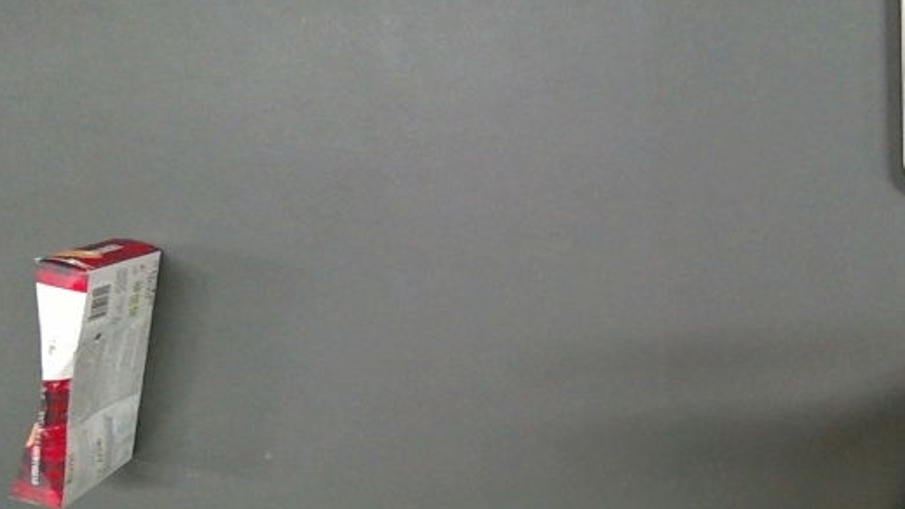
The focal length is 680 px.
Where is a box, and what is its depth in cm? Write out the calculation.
Position in the image: (96, 291)
Endpoints: (63, 506), (101, 243)
Size in pixels = √((101 - 63)² + (506 - 243)²) = 266 px
True size ≈ 21.4 cm
Depth = focal length × true size / size in pixels = 680 × 21.4 / 266 = 54.7 cm
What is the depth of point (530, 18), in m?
0.55
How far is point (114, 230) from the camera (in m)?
0.59
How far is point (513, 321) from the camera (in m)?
0.60
